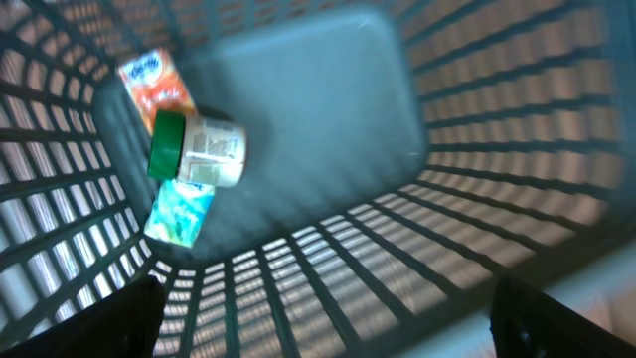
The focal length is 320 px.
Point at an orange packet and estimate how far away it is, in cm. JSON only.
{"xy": [155, 86], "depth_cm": 31.9}
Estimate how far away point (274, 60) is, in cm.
37.3
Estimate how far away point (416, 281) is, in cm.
22.7
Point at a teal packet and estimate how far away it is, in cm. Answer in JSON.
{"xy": [184, 198], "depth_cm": 33.1}
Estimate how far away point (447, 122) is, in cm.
38.0
